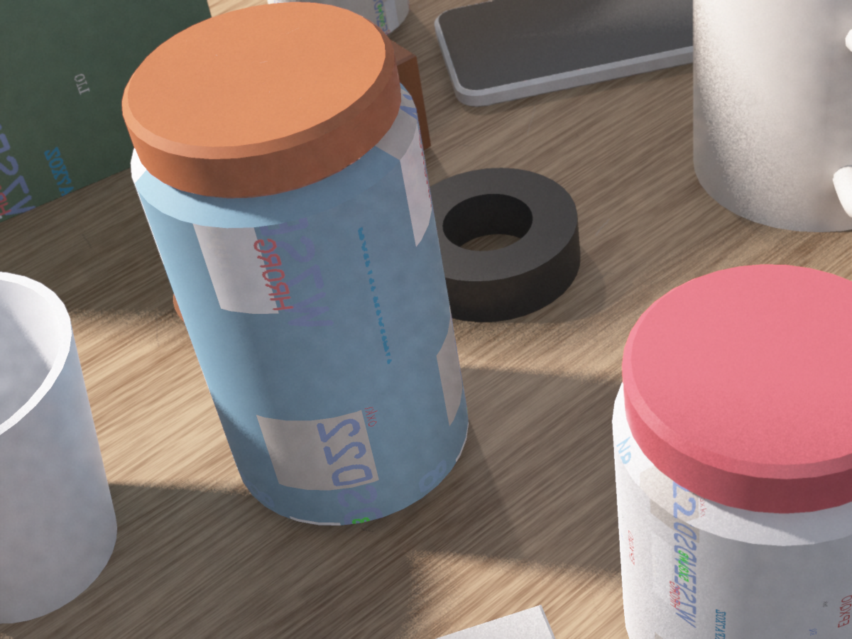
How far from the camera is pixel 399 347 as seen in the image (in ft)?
1.142

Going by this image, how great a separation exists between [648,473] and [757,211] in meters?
0.205

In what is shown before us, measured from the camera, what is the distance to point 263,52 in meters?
0.327

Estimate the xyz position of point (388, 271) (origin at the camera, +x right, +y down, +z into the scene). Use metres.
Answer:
(-0.010, -0.012, 0.331)

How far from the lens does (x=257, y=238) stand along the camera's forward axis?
0.310m

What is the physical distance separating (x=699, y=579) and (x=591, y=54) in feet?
1.021

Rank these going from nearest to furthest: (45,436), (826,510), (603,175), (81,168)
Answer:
1. (826,510)
2. (45,436)
3. (603,175)
4. (81,168)

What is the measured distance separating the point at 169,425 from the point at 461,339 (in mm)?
102

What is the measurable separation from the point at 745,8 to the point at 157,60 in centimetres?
19.2

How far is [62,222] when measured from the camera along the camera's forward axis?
52.6 centimetres

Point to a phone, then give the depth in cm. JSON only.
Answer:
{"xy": [559, 45], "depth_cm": 55.7}

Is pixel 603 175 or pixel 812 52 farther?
pixel 603 175

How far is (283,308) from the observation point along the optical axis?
0.326 metres

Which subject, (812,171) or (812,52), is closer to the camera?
(812,52)

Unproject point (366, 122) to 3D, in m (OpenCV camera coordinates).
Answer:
(-0.014, -0.047, 0.308)

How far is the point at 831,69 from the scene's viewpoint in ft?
1.358

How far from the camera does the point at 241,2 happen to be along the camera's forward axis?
641mm

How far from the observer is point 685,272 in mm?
453
